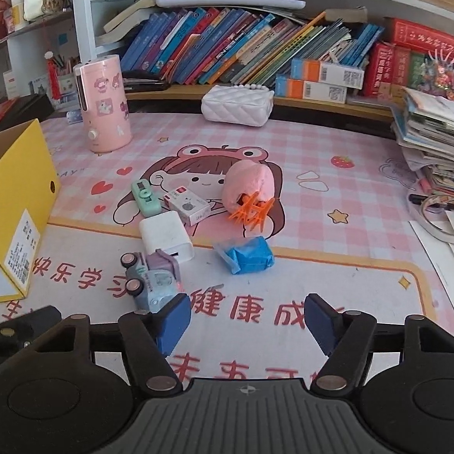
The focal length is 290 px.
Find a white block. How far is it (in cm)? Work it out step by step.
Pixel: (165, 235)
Opposite edges: (144, 247), (187, 233)
Apparent size = sqrt((187 - 144)**2 + (247 - 233)**2) = 45 px
Actual size ~ 4.4 cm
Depth = focal length * actual size / apparent size = 290 * 4.4 / 45 = 28.4 cm
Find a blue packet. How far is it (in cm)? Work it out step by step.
Pixel: (249, 258)
Opposite edges: (223, 260), (271, 251)
Apparent size = sqrt((271 - 223)**2 + (260 - 251)**2) = 49 px
Actual size ~ 4.4 cm
Depth = focal length * actual size / apparent size = 290 * 4.4 / 49 = 26.0 cm
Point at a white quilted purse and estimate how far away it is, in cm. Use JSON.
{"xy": [237, 105], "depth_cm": 48.2}
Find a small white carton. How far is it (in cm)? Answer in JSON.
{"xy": [189, 205], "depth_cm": 32.3}
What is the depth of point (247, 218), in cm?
29.8
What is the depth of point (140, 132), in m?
0.514
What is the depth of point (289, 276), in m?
0.270
